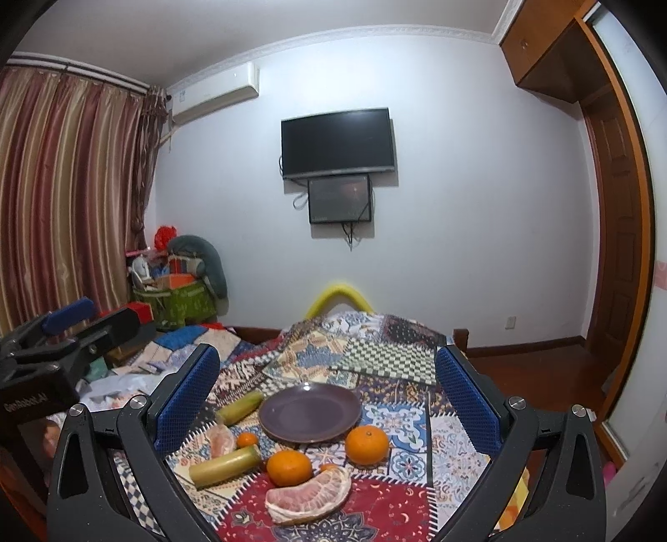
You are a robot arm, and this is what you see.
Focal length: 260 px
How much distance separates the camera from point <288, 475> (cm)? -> 25.7 cm
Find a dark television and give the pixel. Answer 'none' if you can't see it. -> <337, 144>
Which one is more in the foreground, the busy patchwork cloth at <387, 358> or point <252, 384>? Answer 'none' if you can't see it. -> point <252, 384>
